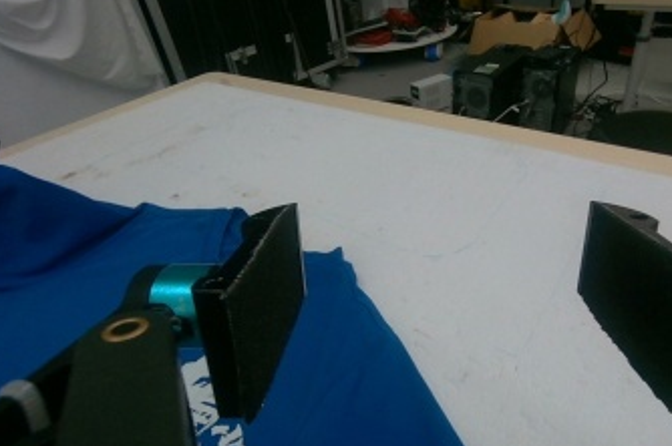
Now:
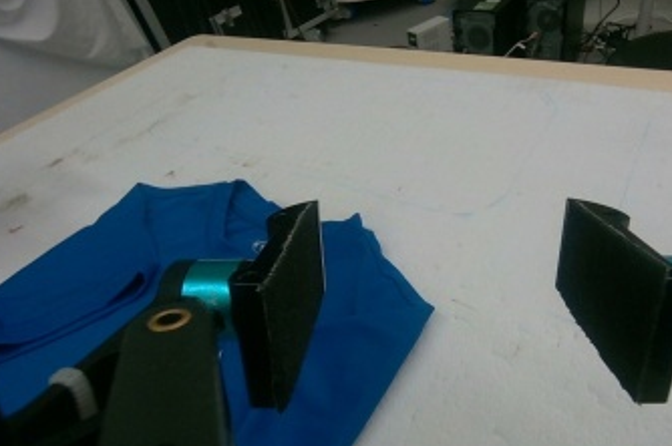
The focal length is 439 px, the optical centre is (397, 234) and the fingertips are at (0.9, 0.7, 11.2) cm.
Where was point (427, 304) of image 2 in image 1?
[392, 331]
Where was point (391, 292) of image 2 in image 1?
[361, 317]
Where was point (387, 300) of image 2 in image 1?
[357, 324]
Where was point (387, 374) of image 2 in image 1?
[349, 395]
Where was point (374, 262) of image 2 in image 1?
[350, 290]
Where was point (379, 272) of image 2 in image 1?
[353, 299]
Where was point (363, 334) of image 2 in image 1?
[332, 352]
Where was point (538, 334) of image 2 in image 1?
[484, 364]
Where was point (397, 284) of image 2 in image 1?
[368, 310]
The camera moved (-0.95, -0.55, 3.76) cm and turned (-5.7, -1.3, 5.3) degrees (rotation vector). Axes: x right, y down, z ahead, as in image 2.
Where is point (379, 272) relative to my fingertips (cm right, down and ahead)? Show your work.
Match in image 1: (353, 299)
Lens distortion: small, but there's too little parallax to triangulate reliably
Depth ≈ 26.1 cm
Right of the camera = (x - centre x) × depth / focal length = (379 - 397) × 26.1 / 439 = -1.1 cm
Down from the camera = (y - centre y) × depth / focal length = (272 - 234) × 26.1 / 439 = 2.3 cm
From the fingertips = (right, down, depth) - fingertips = (-1.1, 2.3, 26.1) - (0.9, 0.7, 11.2) = (-2.0, 1.6, 14.9) cm
Between the fingers? no
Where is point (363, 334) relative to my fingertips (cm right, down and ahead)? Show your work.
Match in image 1: (332, 352)
Lens distortion: small
With the camera's turn undone = (332, 352) rotated by (5.7, 1.3, -5.3) degrees = (352, 311)
Parallax in y = 311 - 334 = -23 px
Pixels from centre = 311 - 234 = 77 px
Depth = (focal length × move down - pixels from centre × move ahead) / parallax = (439 × (-0.55) - 77 × 3.76) / (-23) = (-241.45 - 289.52) / (-23) = -530.97 / (-23) = 23.1 cm
Right of the camera = (x - centre x) × depth / focal length = (363 - 397) × 23.1 / 439 = -1.8 cm
Down from the camera = (y - centre y) × depth / focal length = (334 - 234) × 23.1 / 439 = 5.3 cm
From the fingertips = (right, down, depth) - fingertips = (-1.8, 5.3, 23.1) - (0.9, 0.7, 11.2) = (-2.7, 4.6, 11.9) cm
Between the fingers? no
